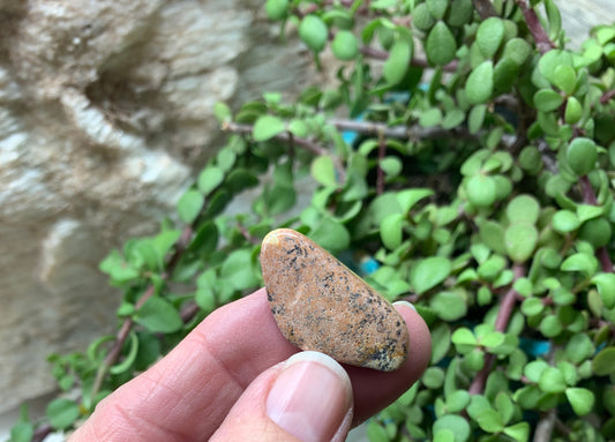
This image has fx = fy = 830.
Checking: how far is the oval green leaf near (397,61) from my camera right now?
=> Maybe 274 mm.
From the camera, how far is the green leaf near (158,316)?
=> Around 274 mm.
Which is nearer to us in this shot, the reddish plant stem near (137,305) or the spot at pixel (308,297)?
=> The spot at pixel (308,297), it seems.
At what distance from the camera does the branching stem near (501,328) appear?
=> About 245 mm.
